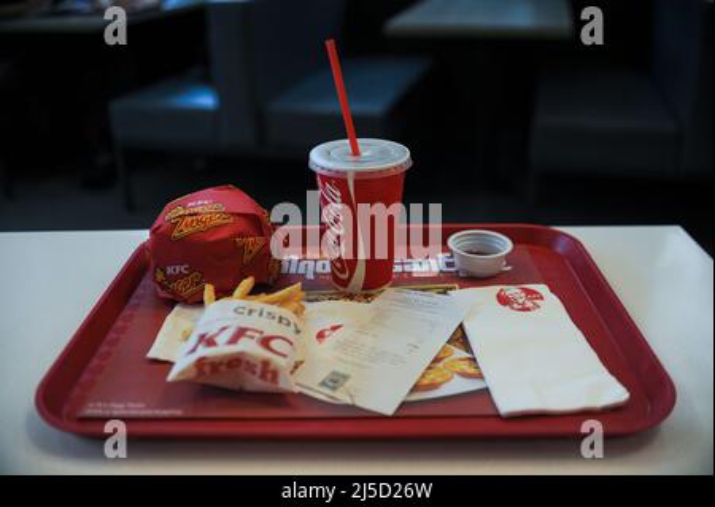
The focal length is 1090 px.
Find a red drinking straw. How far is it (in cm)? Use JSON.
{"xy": [342, 96], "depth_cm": 88.2}
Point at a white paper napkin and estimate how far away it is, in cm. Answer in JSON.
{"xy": [536, 353], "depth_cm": 79.6}
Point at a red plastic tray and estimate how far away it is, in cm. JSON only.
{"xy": [299, 415], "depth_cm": 74.4}
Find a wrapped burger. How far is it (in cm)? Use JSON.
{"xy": [210, 243], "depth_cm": 85.5}
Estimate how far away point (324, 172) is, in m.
0.85
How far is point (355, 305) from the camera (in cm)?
86.3
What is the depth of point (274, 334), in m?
0.76
